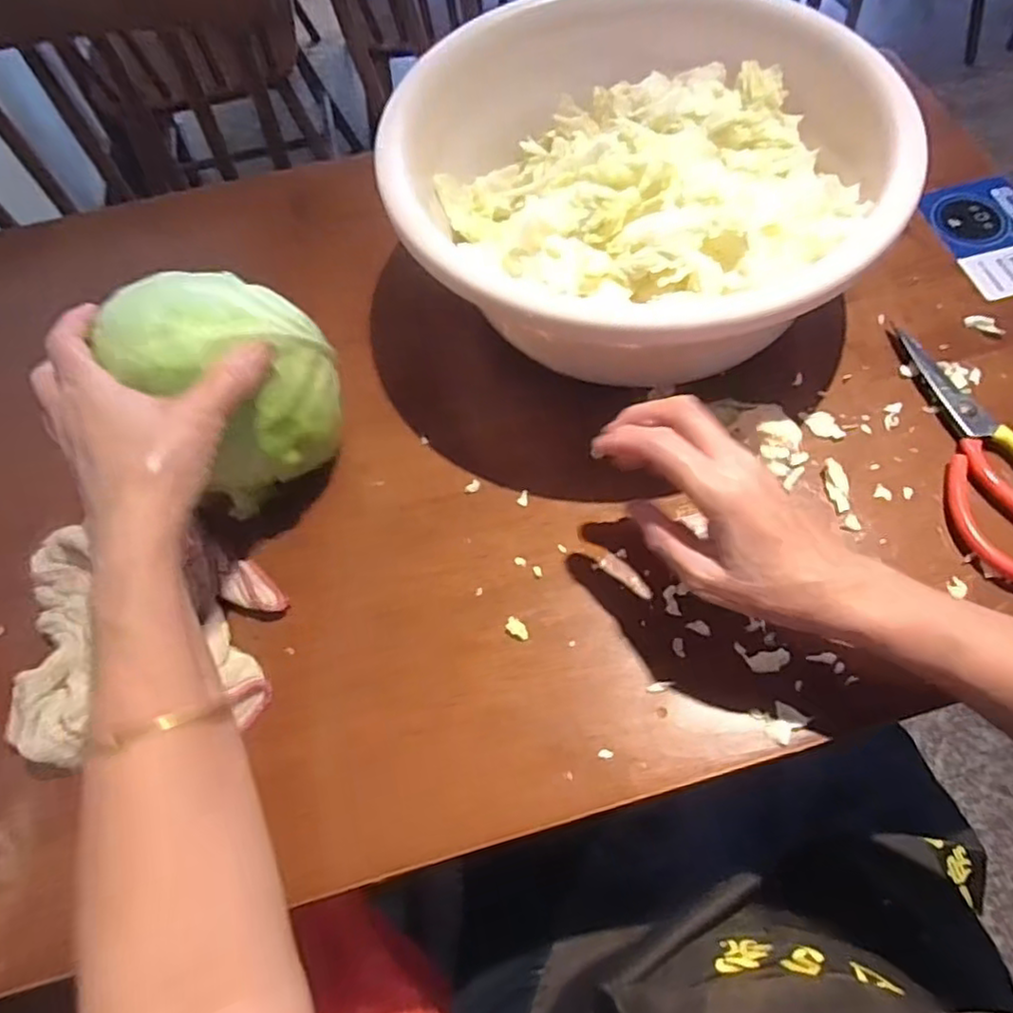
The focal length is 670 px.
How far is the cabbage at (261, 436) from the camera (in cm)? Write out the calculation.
Edges: (146, 277), (315, 471)
Physical size ≈ 15.4 cm
Size in pixels = √((315 - 146)² + (471 - 277)²) = 257 px
Depth = focal length · physical size / size in pixels = 670 · 15.4 / 257 = 40.1 cm
